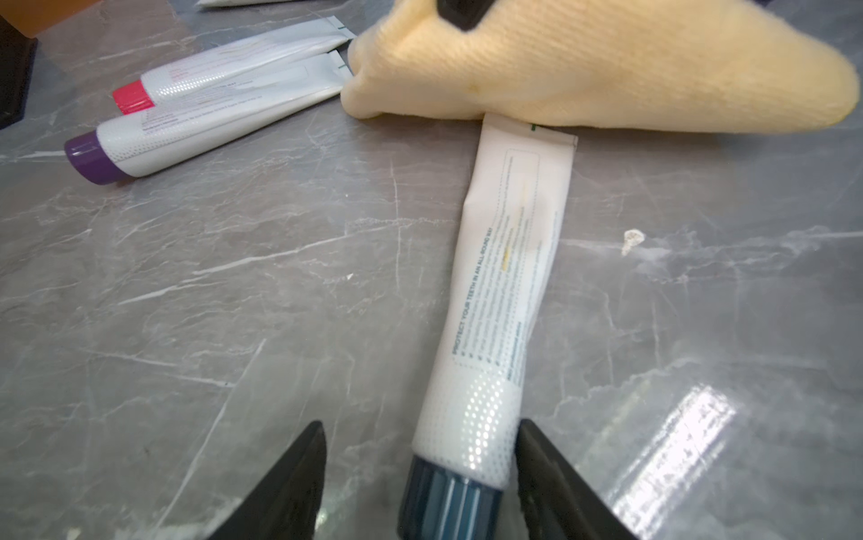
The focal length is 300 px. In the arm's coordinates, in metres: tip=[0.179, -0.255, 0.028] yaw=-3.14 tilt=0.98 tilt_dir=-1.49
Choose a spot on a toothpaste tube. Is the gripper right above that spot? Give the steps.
Toothpaste tube: at (504, 261)
Spot straight below the gripper: (423, 436)
Offset right in the picture ≈ 0.033 m
Offset up in the picture ≈ 0.058 m
Picture right, in the arm's axes = (cos(yaw), sin(yaw)) = (cos(-3.14), sin(-3.14)) = (-1.000, -0.002)
Picture up, in the arm's axes = (-sin(yaw), cos(yaw)) = (0.002, -1.000)
Move = offset right × picture right + offset up × picture up = 0.033 × (-1.000, -0.002) + 0.058 × (0.002, -1.000) = (-0.033, -0.058) m
Goal = tip + move = (0.179, -0.255) + (-0.033, -0.058) = (0.146, -0.313) m
Length of the move = √((-0.033)² + (-0.058)²) = 0.067 m
Lined up (within 0.02 m)? 0.067 ≥ 0.02, so no
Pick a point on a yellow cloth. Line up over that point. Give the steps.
Yellow cloth: at (607, 65)
Spot straight below the gripper: (423, 436)
Offset right in the picture ≈ 0.073 m
Offset up in the picture ≈ 0.112 m
Picture right, in the arm's axes = (cos(yaw), sin(yaw)) = (cos(-3.14), sin(-3.14)) = (-1.000, -0.002)
Picture up, in the arm's axes = (-sin(yaw), cos(yaw)) = (0.002, -1.000)
Move = offset right × picture right + offset up × picture up = 0.073 × (-1.000, -0.002) + 0.112 × (0.002, -1.000) = (-0.073, -0.112) m
Goal = tip + move = (0.179, -0.255) + (-0.073, -0.112) = (0.106, -0.367) m
Length of the move = √((-0.073)² + (-0.112)²) = 0.134 m
Lined up to begin with (within 0.02 m)? 0.134 ≥ 0.02, so no
